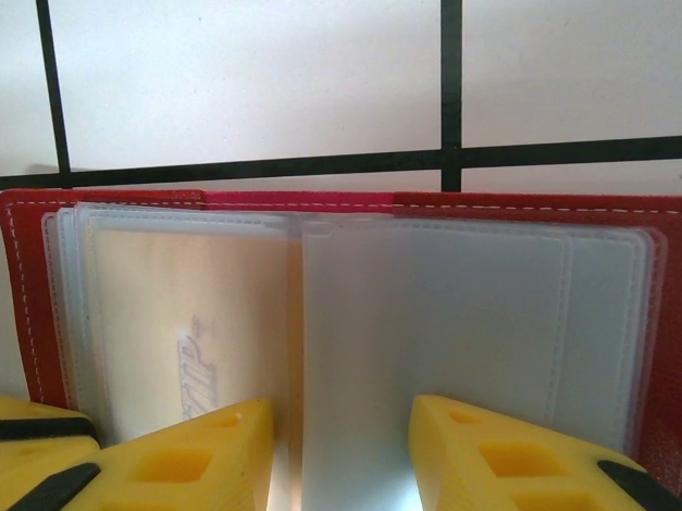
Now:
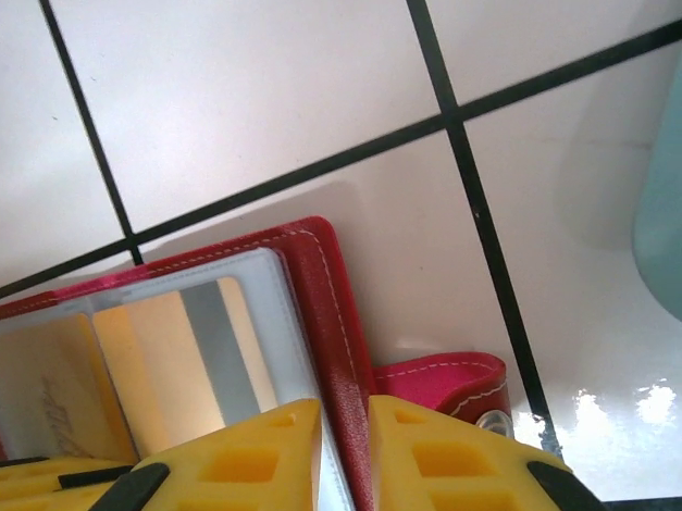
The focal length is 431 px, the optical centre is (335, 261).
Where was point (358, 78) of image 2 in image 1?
out of view
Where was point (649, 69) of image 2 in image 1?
out of view
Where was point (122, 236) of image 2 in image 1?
[438, 146]
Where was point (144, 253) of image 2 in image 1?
[467, 182]
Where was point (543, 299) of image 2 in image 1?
out of view
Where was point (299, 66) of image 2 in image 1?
out of view
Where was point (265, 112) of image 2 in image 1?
out of view
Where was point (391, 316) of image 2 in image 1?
out of view
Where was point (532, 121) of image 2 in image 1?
out of view
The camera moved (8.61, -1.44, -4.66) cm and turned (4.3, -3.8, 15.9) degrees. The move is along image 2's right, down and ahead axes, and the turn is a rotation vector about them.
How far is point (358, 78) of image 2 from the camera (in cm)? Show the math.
In image 1: out of view, so can't triangulate
Depth ≈ 10.3 cm
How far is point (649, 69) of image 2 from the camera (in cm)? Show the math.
In image 1: out of view, so can't triangulate
Depth ≈ 8.5 cm
